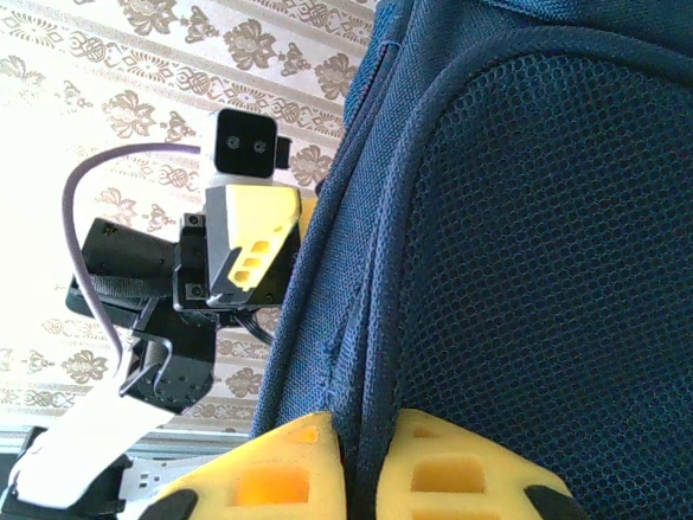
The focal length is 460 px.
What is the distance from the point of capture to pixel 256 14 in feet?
2.099

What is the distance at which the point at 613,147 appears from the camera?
9.8 centimetres

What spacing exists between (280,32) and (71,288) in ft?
1.610

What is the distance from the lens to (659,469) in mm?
99

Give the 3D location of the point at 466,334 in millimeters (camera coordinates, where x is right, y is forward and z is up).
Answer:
(25, 98, -16)

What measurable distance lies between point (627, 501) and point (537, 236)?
0.197 ft

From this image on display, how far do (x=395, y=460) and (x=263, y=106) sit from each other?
68.7 centimetres

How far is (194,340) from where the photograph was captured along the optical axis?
366mm

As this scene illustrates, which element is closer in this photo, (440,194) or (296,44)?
(440,194)

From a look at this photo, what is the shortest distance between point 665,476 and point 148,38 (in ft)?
2.322

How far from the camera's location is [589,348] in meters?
0.100

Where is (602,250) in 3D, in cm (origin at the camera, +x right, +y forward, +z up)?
(5.6, 10.0, 0.2)

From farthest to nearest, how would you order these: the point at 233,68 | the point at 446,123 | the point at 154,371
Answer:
the point at 233,68 > the point at 154,371 > the point at 446,123

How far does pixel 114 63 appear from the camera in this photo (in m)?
0.619

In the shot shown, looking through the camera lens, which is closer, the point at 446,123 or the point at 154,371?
the point at 446,123

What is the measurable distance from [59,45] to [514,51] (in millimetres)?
686

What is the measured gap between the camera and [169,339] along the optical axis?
1.169ft

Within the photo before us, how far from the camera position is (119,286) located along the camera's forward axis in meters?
0.318

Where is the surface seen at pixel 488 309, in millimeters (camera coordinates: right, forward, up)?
(30, 97, -10)

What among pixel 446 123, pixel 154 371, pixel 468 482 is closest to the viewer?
pixel 468 482

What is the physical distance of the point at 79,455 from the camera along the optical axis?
41.4cm

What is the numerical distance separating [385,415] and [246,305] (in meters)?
0.205
